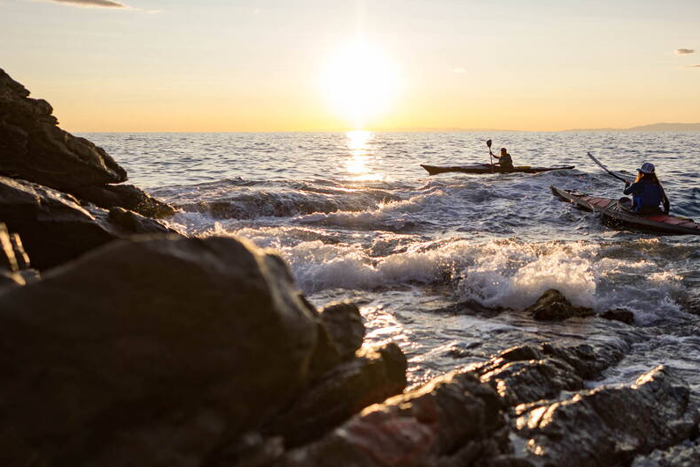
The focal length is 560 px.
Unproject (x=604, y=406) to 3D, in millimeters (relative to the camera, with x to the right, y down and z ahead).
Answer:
(2506, 1695, 5411)

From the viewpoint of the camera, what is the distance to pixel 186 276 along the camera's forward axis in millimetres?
3366

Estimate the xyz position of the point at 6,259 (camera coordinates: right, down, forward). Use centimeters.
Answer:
(-253, 19, 429)

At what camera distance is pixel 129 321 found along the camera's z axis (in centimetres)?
324

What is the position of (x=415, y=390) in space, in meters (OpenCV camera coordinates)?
(0.54, 1.28, 4.57)

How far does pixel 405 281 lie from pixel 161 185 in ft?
72.2

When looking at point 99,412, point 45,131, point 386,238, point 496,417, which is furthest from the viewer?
point 386,238

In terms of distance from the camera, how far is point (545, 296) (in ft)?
34.6

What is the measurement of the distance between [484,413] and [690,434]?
285 centimetres

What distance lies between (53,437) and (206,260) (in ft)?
4.00

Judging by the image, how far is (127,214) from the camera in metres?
11.4

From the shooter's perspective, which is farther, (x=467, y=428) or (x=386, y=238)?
(x=386, y=238)

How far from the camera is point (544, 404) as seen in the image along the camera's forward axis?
5650 millimetres

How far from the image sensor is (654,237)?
58.3 ft

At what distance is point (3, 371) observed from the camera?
10.2 feet

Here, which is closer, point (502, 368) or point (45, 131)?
point (502, 368)

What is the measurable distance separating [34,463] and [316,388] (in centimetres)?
184

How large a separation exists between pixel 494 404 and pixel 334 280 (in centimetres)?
835

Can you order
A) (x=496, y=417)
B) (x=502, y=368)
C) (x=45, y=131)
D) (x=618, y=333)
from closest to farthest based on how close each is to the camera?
(x=496, y=417), (x=502, y=368), (x=618, y=333), (x=45, y=131)

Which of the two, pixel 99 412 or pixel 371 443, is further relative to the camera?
pixel 371 443

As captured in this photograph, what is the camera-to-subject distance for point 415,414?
4.15 m

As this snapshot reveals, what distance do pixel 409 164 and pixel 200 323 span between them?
171 ft

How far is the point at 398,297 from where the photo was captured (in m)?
11.9
